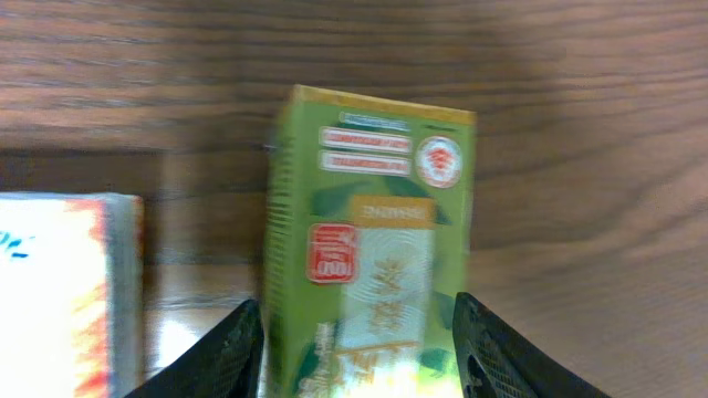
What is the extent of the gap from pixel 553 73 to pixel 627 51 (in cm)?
4.9

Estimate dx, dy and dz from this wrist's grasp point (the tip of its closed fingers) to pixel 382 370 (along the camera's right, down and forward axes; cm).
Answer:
(0.9, 1.3, 0.4)

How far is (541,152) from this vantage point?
16.1 centimetres

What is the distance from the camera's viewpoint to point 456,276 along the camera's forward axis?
0.352ft

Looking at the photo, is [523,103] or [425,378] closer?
[425,378]

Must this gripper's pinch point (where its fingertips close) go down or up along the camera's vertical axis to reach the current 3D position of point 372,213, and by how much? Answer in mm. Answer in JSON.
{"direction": "up", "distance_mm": 30}

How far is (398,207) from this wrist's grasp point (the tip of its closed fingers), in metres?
0.04

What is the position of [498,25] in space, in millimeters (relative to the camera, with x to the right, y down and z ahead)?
(64, -75, 155)

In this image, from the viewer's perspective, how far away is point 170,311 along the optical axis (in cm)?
11.8

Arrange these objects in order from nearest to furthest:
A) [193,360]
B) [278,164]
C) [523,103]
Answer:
[193,360], [278,164], [523,103]

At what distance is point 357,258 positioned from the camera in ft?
0.31

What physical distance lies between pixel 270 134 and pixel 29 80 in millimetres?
73

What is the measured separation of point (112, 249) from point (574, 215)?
18.2 cm

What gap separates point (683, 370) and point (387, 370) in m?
0.19

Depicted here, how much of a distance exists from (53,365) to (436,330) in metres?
0.10

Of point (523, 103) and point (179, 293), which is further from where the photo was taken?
point (523, 103)

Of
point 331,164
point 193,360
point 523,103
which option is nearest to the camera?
point 193,360

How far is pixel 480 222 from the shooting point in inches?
5.99

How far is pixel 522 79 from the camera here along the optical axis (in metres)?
0.16

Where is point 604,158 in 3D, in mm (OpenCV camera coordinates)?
(123, -19, 172)

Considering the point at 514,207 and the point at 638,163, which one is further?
the point at 638,163

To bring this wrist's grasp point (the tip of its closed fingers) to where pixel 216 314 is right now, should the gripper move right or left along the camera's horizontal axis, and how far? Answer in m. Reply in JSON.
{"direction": "left", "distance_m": 0.046}

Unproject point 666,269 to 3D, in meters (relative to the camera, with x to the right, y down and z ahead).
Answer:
(0.163, 0.037, 0.183)

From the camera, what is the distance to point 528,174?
0.16 meters

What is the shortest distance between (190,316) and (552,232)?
0.505ft

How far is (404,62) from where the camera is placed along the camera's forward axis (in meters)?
0.14

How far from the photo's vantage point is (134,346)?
108 mm
